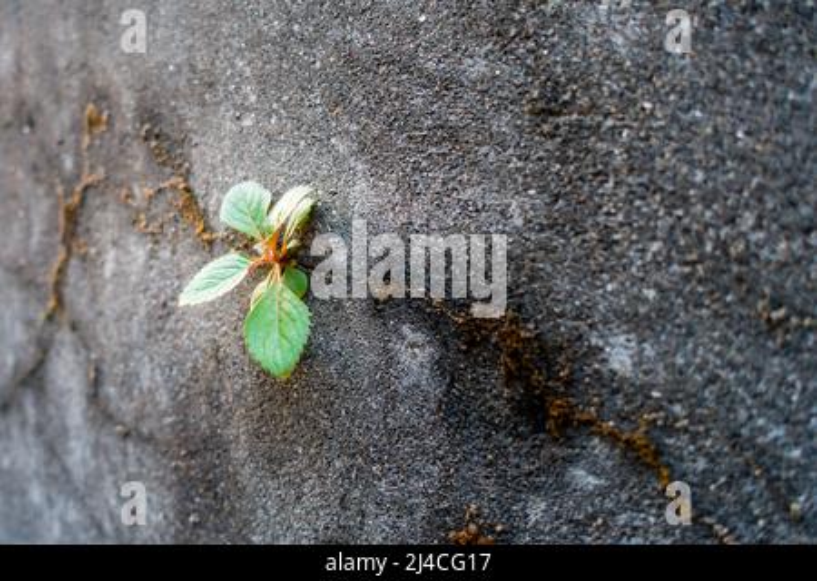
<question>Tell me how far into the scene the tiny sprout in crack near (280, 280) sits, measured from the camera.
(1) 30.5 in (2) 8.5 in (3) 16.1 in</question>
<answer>(3)</answer>
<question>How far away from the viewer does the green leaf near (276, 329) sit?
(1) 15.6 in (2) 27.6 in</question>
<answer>(1)</answer>
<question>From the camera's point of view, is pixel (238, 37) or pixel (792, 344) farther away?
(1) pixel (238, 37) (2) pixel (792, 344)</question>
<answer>(1)</answer>
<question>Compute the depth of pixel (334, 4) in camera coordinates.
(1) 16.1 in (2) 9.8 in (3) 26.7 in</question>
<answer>(1)</answer>
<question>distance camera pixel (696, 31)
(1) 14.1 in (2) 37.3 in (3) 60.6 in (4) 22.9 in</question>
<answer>(1)</answer>
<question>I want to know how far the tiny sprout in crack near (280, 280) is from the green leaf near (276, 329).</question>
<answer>0.8 in</answer>
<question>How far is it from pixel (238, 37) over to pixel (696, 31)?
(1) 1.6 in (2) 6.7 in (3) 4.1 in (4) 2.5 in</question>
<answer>(2)</answer>
